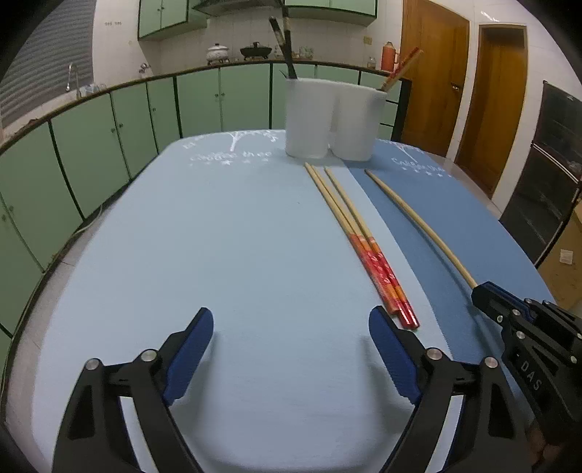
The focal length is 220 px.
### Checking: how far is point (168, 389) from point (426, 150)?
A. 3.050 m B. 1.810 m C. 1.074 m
A

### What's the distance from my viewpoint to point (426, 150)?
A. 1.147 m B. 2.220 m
B

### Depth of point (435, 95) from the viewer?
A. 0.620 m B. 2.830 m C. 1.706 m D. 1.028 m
C

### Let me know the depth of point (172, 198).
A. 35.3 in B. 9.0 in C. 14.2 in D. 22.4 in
B

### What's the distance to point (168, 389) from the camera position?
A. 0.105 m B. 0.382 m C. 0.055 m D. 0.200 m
C

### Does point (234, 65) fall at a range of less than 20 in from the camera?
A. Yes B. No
B

